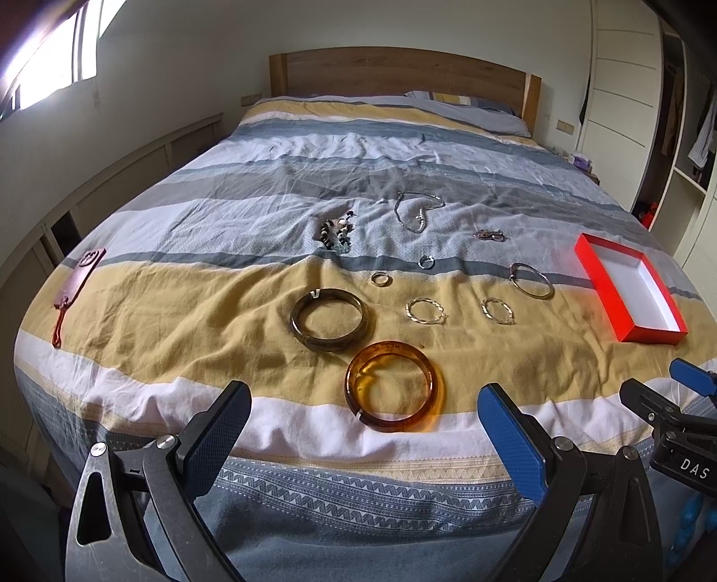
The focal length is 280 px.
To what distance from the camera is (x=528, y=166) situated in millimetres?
765

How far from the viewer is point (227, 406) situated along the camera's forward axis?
3.39 inches

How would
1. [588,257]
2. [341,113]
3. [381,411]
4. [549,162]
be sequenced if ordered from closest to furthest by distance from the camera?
[381,411] < [588,257] < [549,162] < [341,113]

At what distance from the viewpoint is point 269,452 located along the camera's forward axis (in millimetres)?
176

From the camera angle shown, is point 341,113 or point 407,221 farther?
point 341,113

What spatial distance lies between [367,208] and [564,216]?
0.450 m

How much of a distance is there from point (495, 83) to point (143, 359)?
2158 mm

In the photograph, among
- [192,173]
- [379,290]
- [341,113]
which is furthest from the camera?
[341,113]

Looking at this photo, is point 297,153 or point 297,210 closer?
point 297,210

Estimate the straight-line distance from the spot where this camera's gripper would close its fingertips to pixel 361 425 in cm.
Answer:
8.7

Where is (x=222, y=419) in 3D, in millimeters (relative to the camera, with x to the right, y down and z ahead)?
(-49, 40, 81)

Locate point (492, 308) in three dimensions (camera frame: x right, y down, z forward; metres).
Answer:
(0.140, 0.004, 0.279)

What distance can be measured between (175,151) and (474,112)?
1819mm

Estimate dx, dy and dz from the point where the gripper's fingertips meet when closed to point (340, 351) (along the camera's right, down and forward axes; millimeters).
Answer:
(-21, 6, 112)

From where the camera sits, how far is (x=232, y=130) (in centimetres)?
165.5

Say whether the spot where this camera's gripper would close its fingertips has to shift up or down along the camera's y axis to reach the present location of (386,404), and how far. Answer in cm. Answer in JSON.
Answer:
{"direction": "down", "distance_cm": 4.4}

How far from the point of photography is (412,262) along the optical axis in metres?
0.334

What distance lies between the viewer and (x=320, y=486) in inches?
5.81

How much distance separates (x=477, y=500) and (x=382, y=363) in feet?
0.453

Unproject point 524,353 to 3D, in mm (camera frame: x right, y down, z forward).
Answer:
(149, 45, 225)

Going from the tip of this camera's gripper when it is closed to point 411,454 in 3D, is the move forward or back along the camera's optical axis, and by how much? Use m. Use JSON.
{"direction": "forward", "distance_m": 0.047}

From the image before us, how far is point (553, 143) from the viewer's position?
4.897 ft

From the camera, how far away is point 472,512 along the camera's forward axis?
13.9 centimetres

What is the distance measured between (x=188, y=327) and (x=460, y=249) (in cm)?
34.6

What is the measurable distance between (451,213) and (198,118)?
75.16 inches

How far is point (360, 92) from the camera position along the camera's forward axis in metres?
1.411

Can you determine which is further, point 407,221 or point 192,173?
point 192,173
